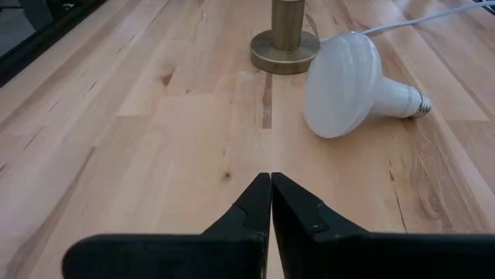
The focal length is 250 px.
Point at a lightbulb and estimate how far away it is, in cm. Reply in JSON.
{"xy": [349, 91], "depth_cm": 20.2}
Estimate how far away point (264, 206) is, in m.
0.073
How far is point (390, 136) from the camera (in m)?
0.246
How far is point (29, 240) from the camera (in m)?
0.191
